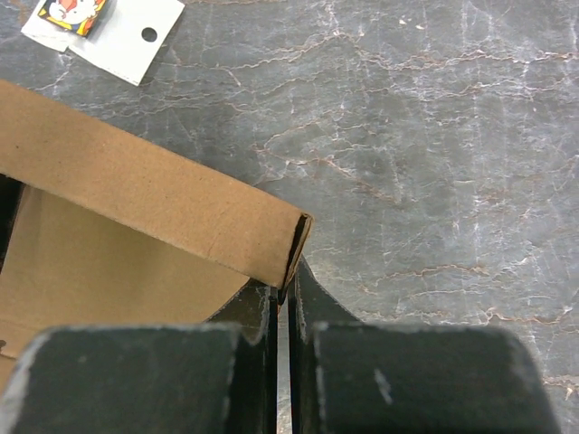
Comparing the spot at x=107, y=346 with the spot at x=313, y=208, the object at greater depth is the spot at x=313, y=208.
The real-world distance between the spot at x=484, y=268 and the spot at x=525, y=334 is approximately 0.044 m.
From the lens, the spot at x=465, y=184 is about 0.198 m away.
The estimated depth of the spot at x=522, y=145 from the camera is 0.203 m.
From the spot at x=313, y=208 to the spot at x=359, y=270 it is 0.042 m.
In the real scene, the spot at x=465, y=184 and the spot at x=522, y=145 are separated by 0.043 m, point to point.
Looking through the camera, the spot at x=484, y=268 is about 0.197 m away.
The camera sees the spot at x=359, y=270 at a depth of 0.190 m.
